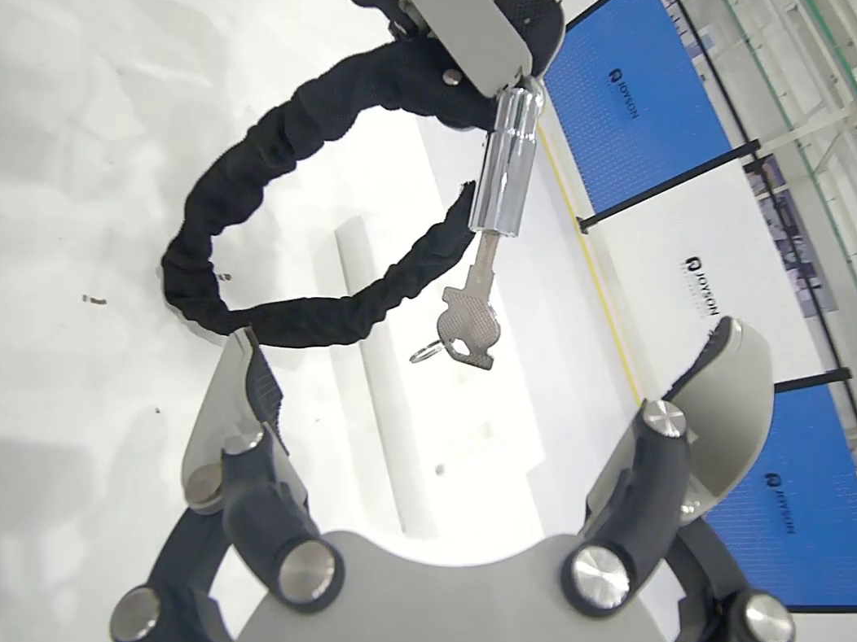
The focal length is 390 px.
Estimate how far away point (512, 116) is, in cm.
13.6
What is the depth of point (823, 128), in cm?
316.5
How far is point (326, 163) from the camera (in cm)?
41.2
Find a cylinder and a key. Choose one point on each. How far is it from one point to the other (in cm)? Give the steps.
Cylinder: pixel (500, 192), depth ≈ 13.9 cm
Key: pixel (468, 329), depth ≈ 15.6 cm
Offset in the image plane ≈ 5.1 cm
Depth offset = 15.6 - 13.9 = 1.7 cm
Total distance = sqrt(offset in the image plane^2 + depth offset^2) = sqrt(5.1^2 + 1.7^2) = 5.4 cm
